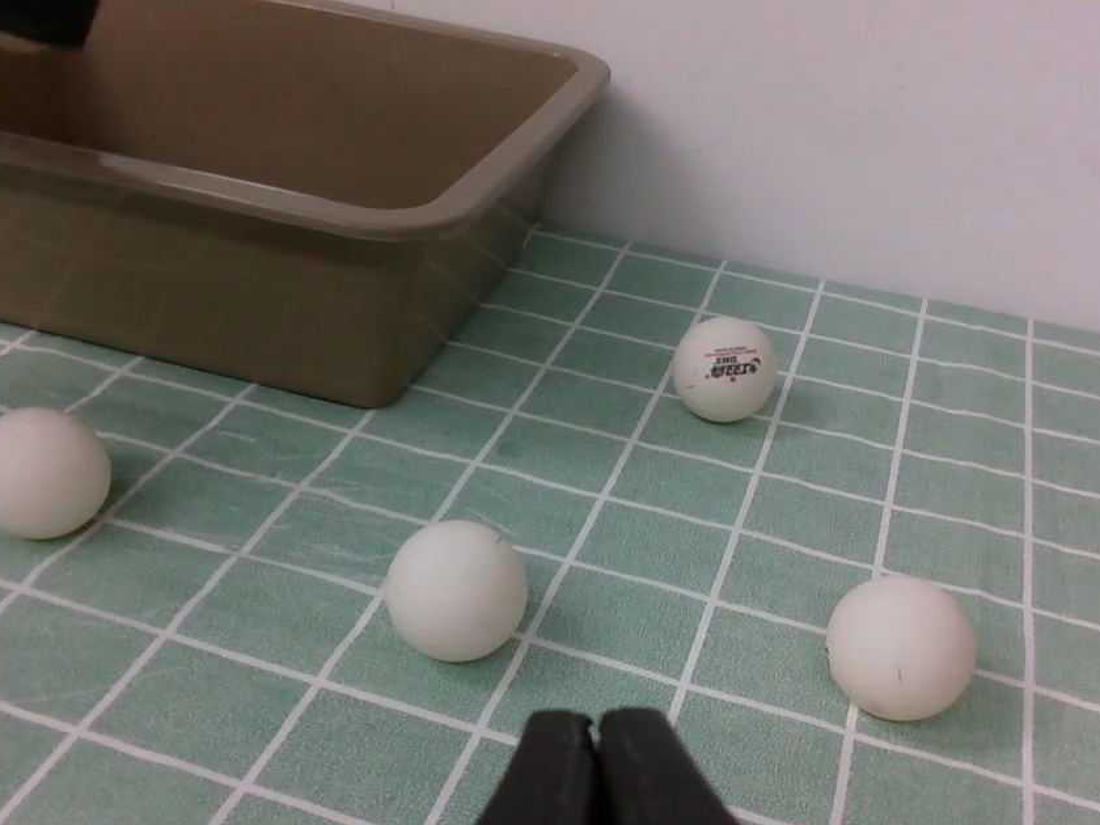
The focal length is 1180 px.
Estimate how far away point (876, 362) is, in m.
0.521
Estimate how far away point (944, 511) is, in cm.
43.1
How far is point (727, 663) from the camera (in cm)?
35.6
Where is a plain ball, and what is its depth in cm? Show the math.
Pixel: (900, 647)
Endpoints: (859, 585), (943, 712)
Size in pixels = sqrt((943 - 859)^2 + (712 - 585)^2) = 152 px
True size ≈ 4.1 cm
Depth = focal length * true size / size in pixels = 1180 * 4.1 / 152 = 31.8 cm
